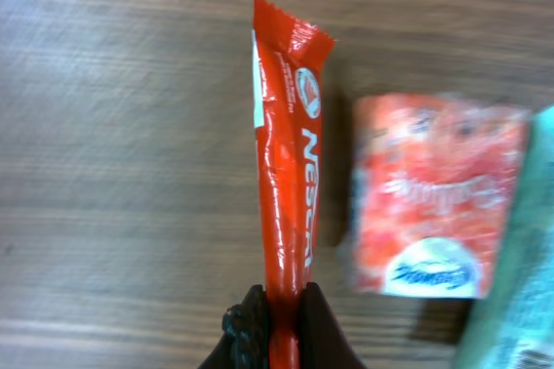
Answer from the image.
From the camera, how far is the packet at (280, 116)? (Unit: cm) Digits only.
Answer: 8.4
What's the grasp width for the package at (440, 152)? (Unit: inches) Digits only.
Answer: 2.2
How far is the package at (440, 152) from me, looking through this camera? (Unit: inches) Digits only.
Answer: 4.4
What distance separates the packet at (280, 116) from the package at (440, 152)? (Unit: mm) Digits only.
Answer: 62
